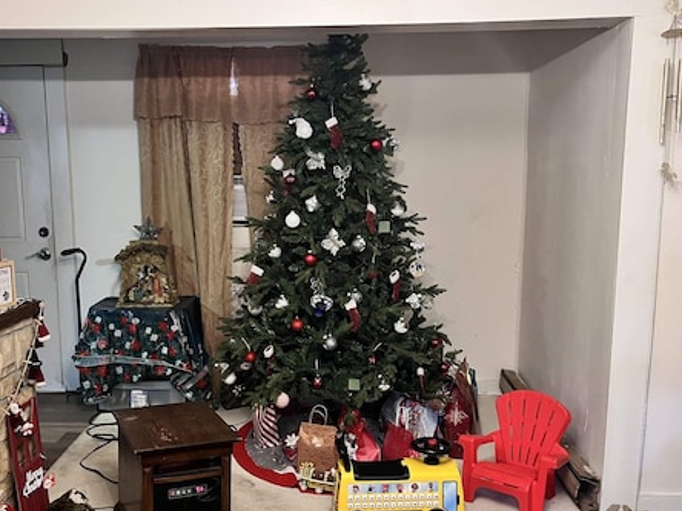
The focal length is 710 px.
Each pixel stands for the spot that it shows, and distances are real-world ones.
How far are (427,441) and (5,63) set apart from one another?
3.58 m

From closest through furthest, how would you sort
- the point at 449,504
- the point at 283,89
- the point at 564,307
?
1. the point at 449,504
2. the point at 564,307
3. the point at 283,89

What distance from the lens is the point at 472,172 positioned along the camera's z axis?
4750mm

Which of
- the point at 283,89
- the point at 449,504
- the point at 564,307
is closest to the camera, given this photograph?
the point at 449,504

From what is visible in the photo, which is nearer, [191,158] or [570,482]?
[570,482]

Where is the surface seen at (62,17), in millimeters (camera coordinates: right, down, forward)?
(-1191, -1016, 3000)

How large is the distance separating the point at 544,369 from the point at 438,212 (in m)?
1.24

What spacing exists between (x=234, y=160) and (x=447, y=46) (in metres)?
1.56

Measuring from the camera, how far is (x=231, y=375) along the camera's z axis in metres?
3.77

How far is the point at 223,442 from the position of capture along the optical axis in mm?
2707

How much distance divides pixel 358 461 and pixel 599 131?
189 cm

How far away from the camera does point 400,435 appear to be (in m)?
3.69

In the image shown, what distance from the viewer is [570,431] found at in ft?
11.9

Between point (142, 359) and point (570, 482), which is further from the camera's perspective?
point (142, 359)

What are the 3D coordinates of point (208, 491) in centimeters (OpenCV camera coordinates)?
(-53, 94, 275)

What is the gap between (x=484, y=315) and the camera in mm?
4849

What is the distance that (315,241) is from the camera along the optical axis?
371cm

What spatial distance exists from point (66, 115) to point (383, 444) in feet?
9.67

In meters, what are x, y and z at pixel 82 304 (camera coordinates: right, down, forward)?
(-1.78, 0.34, 4.77)

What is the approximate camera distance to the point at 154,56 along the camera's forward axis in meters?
4.50

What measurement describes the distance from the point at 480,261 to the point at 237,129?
1.84 meters

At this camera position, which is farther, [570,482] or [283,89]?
[283,89]

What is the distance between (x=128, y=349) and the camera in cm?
432
